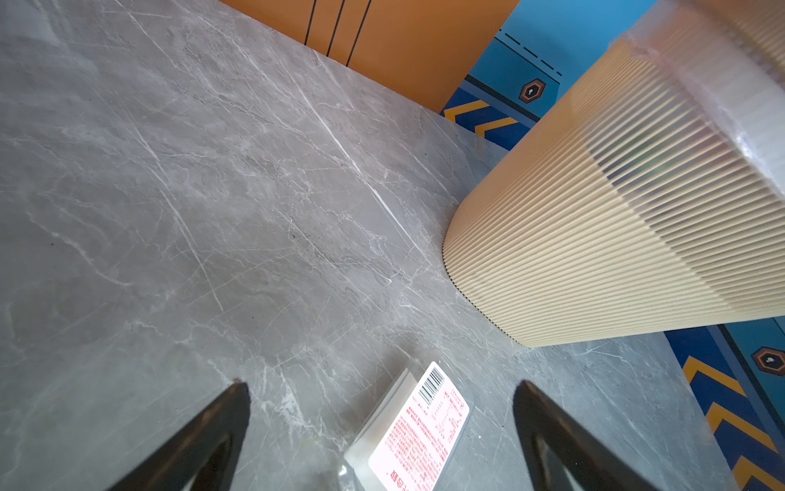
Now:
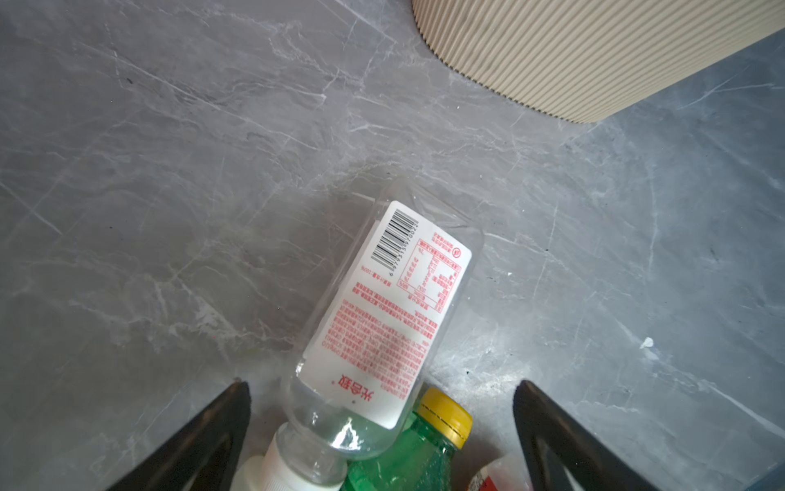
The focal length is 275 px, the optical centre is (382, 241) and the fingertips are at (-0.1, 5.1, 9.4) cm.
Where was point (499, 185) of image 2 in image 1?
[477, 369]
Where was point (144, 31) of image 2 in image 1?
[309, 214]
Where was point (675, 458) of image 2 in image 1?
out of view
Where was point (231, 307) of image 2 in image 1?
[305, 401]
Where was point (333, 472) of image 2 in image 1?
out of view
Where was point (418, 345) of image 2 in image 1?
[436, 463]
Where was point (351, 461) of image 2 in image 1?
out of view
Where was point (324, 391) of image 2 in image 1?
[382, 479]
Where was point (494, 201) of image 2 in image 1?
[474, 379]
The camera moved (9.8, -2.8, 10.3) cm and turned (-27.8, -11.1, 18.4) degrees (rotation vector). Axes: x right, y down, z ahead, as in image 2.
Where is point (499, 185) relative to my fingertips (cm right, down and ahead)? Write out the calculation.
Same point in image 1: (477, 369)
Lens distortion: small
With the camera's turn undone = (477, 369) rotated by (27.8, 11.1, -18.4) degrees = (548, 189)
Parallax in x = 548 − 499 = 49 px
Pixels from centre = 548 − 382 = 166 px
Depth = (focal length × move right − pixels from centre × move ahead) / parallax = (275 × 9.8 − 166 × 10.3) / 49 = (2695 − 1709.8) / 49 = 985.2 / 49 = 20.1 cm
Right of the camera ≈ 8.6 cm
Down from the camera ≈ -3.9 cm
From the fingertips = (right, down, depth) − fingertips = (8.6, -3.9, 20.1) − (-0.1, 5.1, 9.4) = (8.7, -9.0, 10.7) cm
Would the fingertips close on that exact spot? no
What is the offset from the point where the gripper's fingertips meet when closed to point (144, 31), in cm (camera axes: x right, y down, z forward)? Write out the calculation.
Same point in image 1: (309, 214)
Lens distortion: small
With the camera's turn undone = (309, 214) rotated by (27.8, 11.1, -18.4) degrees = (328, 87)
Parallax in x = 328 − 144 = 184 px
Pixels from centre = 328 − 382 = -54 px
Depth = (focal length × move right − pixels from centre × move ahead) / parallax = (275 × 9.8 − (-54) × 10.3) / 184 = (2695 − (-556.2)) / 184 = 3251.2 / 184 = 17.7 cm
Right of the camera ≈ -15.3 cm
Down from the camera ≈ -12.7 cm
From the fingertips = (right, down, depth) − fingertips = (-15.3, -12.7, 17.7) − (-0.1, 5.1, 9.4) = (-15.2, -17.8, 8.3) cm
Would the fingertips close on that exact spot? no
